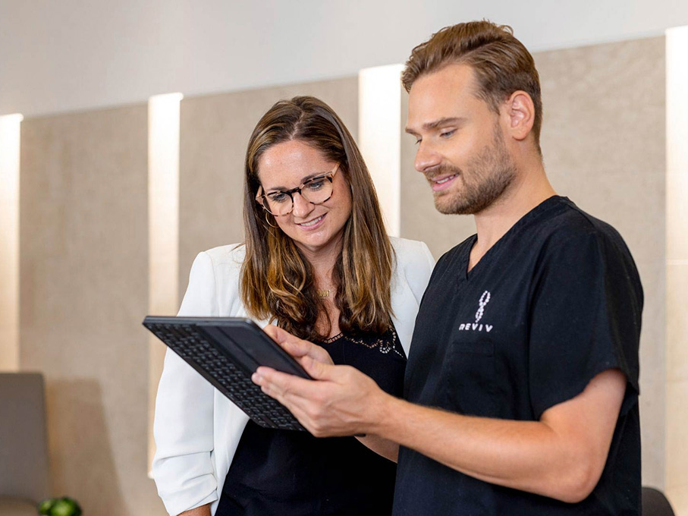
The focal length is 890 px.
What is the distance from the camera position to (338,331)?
1701 mm

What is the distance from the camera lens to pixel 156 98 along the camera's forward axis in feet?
13.0

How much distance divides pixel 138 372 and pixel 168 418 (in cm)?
240

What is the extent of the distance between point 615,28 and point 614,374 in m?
1.86

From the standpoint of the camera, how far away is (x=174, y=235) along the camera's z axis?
13.1 ft

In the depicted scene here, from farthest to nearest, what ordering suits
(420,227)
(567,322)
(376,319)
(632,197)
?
1. (420,227)
2. (632,197)
3. (376,319)
4. (567,322)

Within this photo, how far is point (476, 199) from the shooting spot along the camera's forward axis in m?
1.21

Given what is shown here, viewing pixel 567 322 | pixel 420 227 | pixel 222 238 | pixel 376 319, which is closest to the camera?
pixel 567 322

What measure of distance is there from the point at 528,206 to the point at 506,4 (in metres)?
1.82

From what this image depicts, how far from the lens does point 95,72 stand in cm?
418

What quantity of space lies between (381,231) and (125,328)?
8.49ft

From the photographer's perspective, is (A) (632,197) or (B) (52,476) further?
(B) (52,476)

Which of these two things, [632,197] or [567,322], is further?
[632,197]

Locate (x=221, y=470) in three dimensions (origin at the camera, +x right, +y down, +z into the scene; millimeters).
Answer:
(-231, 400, 1678)

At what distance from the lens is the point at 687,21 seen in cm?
250

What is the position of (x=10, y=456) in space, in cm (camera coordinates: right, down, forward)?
(-147, 88, 392)

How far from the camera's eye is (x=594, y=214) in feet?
8.81

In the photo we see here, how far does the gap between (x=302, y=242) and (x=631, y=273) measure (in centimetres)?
72

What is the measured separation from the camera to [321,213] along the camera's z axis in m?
1.67

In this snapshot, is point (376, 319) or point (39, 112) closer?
point (376, 319)

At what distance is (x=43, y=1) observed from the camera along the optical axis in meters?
4.39

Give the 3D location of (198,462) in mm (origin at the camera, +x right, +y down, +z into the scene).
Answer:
(-280, 393, 1709)

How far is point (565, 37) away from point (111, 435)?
271cm
